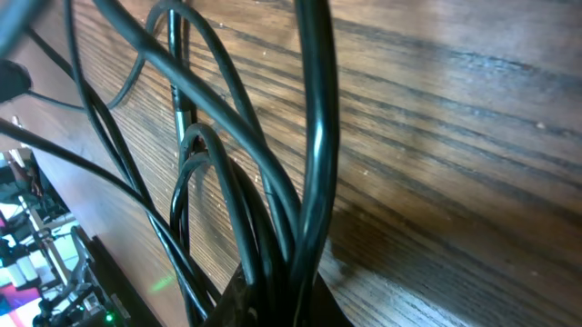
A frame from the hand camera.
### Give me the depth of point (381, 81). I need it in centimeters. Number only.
6.9

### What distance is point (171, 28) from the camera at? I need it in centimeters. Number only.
11.5

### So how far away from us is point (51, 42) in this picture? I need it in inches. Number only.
10.2

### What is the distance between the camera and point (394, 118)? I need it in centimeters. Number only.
7.0

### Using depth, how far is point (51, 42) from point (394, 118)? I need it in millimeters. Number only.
318

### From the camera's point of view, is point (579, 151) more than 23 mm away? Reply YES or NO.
YES.

